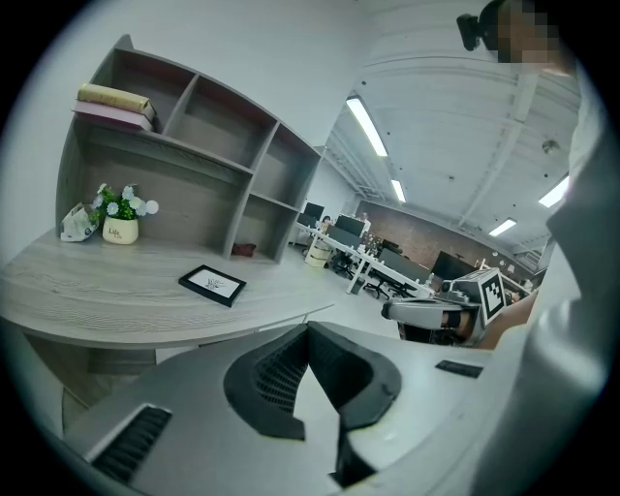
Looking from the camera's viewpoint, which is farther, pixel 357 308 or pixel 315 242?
pixel 315 242

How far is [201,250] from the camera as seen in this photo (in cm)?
49.9

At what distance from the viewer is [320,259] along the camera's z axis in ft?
11.314

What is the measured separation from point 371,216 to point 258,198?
511.7 centimetres

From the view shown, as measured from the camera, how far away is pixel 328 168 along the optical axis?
381.0 centimetres

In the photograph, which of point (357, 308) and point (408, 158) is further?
point (408, 158)

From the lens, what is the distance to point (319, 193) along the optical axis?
3948 mm

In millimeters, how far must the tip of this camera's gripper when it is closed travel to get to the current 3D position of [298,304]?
374

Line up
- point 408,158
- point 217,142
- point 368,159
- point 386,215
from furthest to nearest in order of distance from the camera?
point 386,215, point 368,159, point 408,158, point 217,142

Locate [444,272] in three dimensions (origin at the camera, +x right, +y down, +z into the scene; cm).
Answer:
(368.5, 67.8, 318.4)

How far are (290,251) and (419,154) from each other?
3.593m

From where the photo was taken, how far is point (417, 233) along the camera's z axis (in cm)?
409.2

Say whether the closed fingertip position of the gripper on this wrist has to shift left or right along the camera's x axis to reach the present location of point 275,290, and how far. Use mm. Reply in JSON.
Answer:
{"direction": "left", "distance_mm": 127}

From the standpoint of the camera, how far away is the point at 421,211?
3992 mm

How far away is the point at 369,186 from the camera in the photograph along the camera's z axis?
4.219 metres

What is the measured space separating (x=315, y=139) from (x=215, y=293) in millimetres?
835

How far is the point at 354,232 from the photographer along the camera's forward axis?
107.19 inches

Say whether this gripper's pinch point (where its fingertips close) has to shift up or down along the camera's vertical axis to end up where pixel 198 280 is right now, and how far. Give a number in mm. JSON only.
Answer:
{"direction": "down", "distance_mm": 33}

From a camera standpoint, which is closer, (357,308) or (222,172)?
(222,172)

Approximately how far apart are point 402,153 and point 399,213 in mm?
2547

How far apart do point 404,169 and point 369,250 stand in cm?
212.3

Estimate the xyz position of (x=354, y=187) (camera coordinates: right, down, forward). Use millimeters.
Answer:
(1438, -2015, 4528)

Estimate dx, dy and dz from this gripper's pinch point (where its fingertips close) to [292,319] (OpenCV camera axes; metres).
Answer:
(-0.060, 0.148, 0.279)

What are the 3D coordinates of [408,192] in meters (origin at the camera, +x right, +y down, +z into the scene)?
(2.823, -1.620, 3.621)

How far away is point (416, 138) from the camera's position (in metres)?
1.775

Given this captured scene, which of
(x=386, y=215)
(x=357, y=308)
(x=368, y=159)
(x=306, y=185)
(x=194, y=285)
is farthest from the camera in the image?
(x=386, y=215)

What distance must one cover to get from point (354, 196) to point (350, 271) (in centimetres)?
293.9
